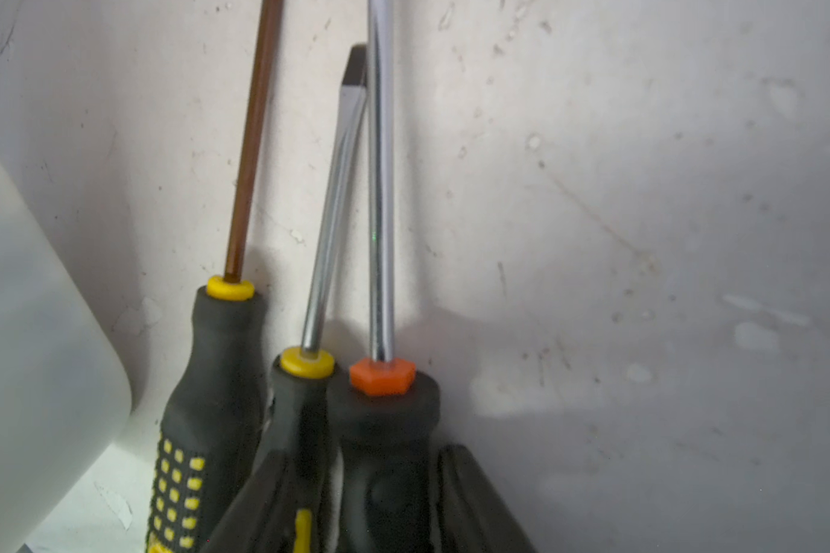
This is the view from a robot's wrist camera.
My hand camera: how far up or down to the orange collar at pixel (382, 379) from my aim? (Unit: cm) Answer in JSON. Use signs: + is down. Answer: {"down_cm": -2.6}
How far must I translate sideways so my jaws align with the orange collar at pixel (382, 379)? (Unit: cm) Answer in JSON. Use signs: + is right. Answer: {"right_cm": 0.3}
the depth at the orange collar at pixel (382, 379)? (Unit: cm) Answer in JSON. Answer: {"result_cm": 8.5}
